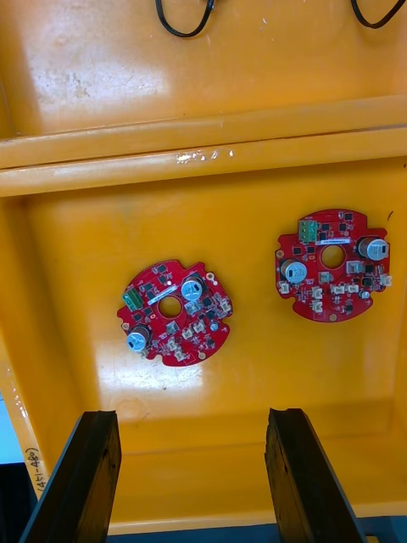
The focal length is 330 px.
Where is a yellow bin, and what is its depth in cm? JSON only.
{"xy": [108, 144], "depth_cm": 18.3}
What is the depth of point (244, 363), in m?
0.303
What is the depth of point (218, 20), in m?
0.218
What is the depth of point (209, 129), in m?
0.180
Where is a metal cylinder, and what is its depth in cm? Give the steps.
Position in the image: (368, 248)
Endpoints: (371, 259), (374, 239)
Apparent size = √((374 - 371)² + (259 - 239)²) = 20 px
Physical size ≈ 1.5 cm
Distance = focal length × physical size / apparent size = 330 × 1.5 / 20 = 24.8 cm
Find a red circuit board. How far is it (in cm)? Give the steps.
Position in the image: (349, 289)
Endpoints: (275, 265), (388, 265)
Apparent size = 388 - 275 = 113 px
Physical size ≈ 9.0 cm
Distance = focal length × physical size / apparent size = 330 × 9.0 / 113 = 26.3 cm
